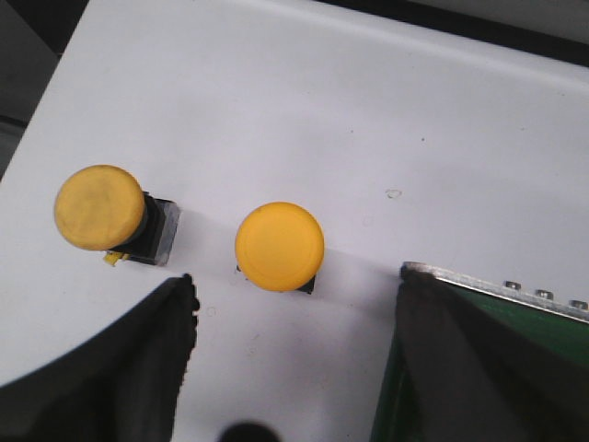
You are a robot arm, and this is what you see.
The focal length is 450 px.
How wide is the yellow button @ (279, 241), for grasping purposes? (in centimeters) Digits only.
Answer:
3.7
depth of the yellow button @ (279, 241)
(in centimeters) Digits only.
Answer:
19.1
